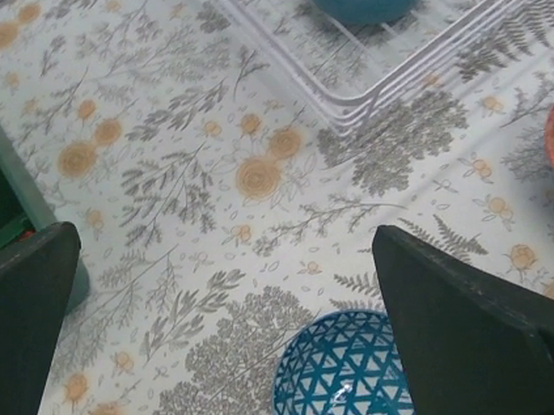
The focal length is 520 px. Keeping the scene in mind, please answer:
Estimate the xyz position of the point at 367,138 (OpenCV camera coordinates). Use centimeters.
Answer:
(8.0, -6.2, 46.4)

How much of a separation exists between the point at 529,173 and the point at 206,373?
0.310 meters

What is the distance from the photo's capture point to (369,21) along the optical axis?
0.466 metres

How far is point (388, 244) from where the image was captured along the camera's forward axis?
0.468 ft

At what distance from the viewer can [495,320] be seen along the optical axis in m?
0.087

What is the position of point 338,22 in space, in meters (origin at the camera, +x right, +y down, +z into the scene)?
(0.058, -0.175, 0.484)

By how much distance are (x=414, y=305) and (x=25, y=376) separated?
0.089m

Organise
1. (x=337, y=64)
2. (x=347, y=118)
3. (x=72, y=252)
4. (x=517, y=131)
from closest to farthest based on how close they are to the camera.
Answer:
(x=72, y=252) < (x=347, y=118) < (x=517, y=131) < (x=337, y=64)

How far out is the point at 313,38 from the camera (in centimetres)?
50.3

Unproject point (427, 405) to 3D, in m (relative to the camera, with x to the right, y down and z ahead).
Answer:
(0.032, 0.043, 0.118)

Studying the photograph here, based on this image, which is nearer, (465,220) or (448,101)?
(465,220)

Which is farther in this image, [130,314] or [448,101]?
[448,101]

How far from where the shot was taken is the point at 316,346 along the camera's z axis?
38.1cm

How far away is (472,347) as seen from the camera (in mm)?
96

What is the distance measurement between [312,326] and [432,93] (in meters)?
0.243

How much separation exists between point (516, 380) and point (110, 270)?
413 millimetres

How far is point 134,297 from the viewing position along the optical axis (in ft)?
1.445

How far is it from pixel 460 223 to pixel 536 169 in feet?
0.257

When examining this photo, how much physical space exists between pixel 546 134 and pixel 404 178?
111mm

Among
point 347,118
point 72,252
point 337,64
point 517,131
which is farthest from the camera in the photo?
point 337,64

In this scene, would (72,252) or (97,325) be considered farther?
(97,325)

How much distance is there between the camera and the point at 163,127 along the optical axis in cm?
49.0

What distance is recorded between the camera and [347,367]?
1.288ft
